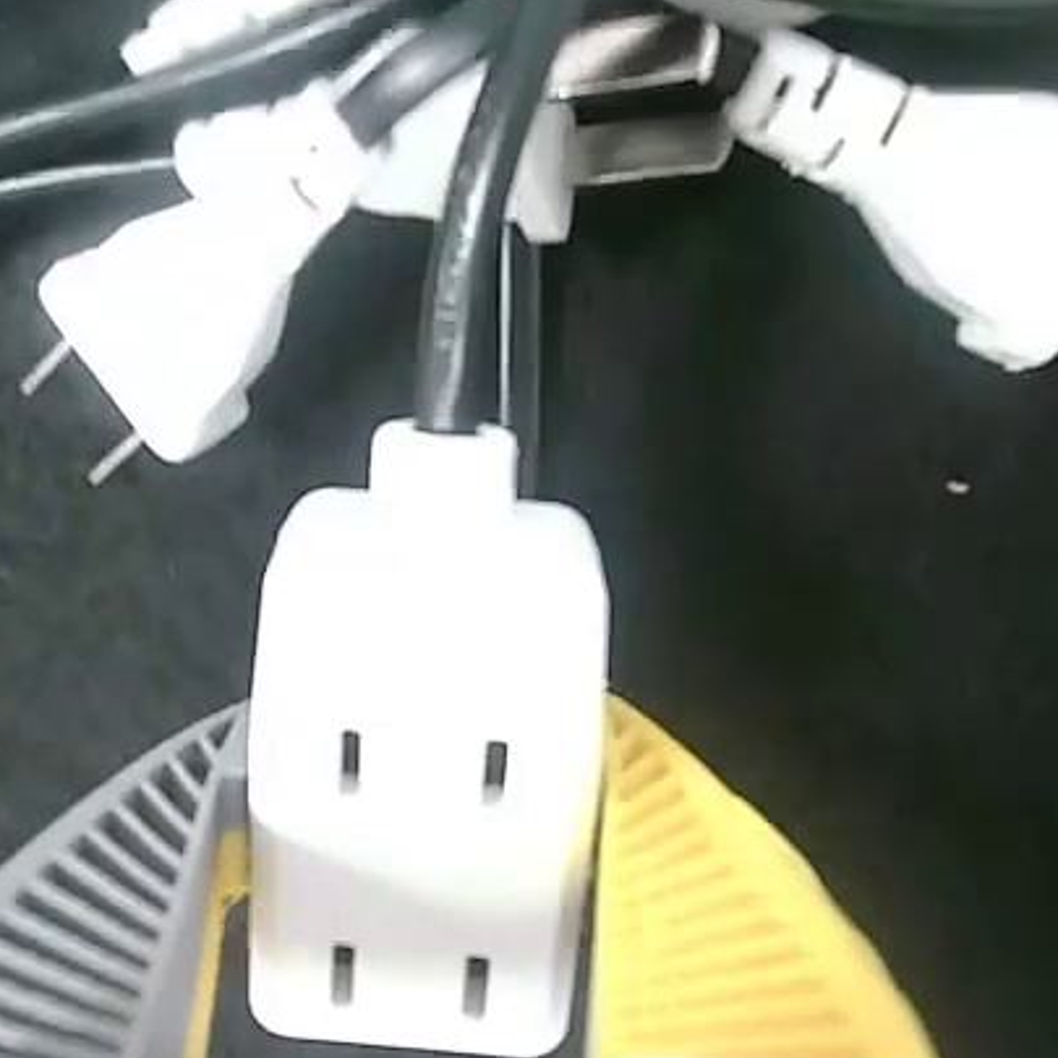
Measured side to side, is the held socket near [432, 704] larger than 68 millimeters? Answer: No.
If you measured the held socket near [432, 704] with a tape, what would you get along its longest side? Answer: I'd guess 57 millimeters.
